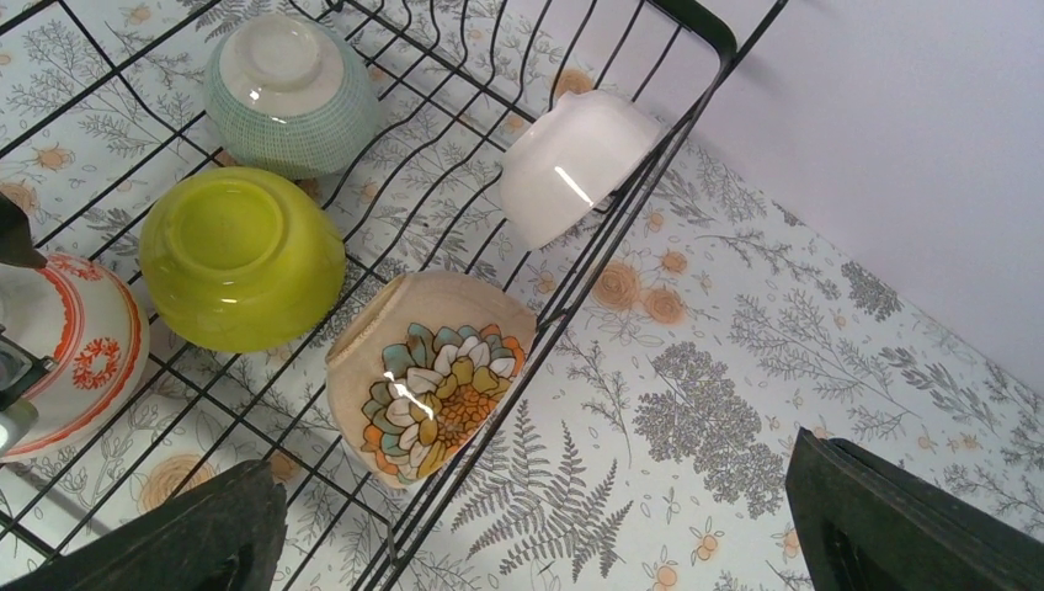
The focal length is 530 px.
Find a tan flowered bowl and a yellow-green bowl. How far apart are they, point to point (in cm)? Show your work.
Tan flowered bowl: pixel (425, 357), depth ~ 22.3 cm
Yellow-green bowl: pixel (240, 246), depth ~ 28.2 cm
Offset across the image ~ 12.3 cm
Depth offset = 28.2 - 22.3 = 5.9 cm
Total distance = sqrt(offset across the image**2 + depth offset**2) = sqrt(12.3**2 + 5.9**2) = 13.6 cm
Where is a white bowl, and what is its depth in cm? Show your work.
Location: (585, 144)
Edge pixels: (509, 221), (629, 101)
Size in the image = sqrt((629 - 509)**2 + (221 - 101)**2) = 170 px
True size ~ 9.7 cm
Depth = focal length * true size / size in the image = 530 * 9.7 / 170 = 30.2 cm
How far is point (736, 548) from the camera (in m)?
0.346
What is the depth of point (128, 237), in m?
0.342
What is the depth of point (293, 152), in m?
0.334
